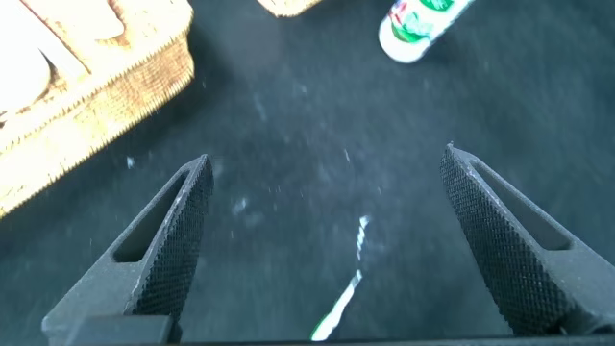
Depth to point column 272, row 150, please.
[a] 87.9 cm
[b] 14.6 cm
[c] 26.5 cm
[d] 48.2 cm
c
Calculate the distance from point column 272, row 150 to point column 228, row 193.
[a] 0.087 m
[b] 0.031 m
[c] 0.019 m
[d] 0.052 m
d
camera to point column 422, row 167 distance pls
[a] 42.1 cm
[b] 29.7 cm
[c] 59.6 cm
b
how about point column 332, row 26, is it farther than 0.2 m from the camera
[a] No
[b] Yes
b
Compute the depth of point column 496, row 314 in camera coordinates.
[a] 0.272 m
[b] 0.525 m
a
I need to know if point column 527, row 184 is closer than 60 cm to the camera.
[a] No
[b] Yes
b
